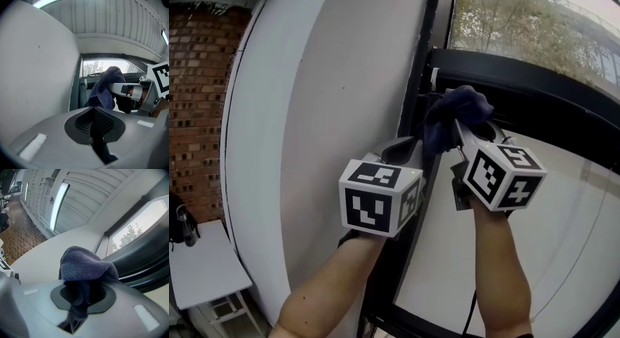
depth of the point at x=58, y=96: 5.3 inches
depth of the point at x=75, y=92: 8.6 inches
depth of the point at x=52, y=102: 4.3 inches
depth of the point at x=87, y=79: 9.6 inches
